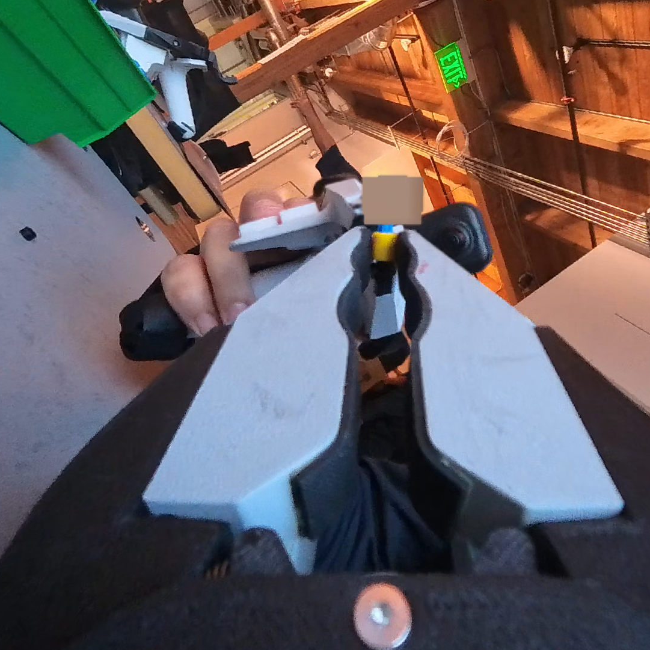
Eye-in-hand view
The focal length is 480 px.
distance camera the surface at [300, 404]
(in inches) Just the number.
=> 3.2
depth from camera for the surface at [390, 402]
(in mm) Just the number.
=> 1763
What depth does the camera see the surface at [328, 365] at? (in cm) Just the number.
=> 8.7
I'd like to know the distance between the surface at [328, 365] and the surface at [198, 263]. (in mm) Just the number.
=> 172
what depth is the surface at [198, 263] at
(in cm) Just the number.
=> 24.3
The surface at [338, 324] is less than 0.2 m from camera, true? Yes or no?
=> Yes
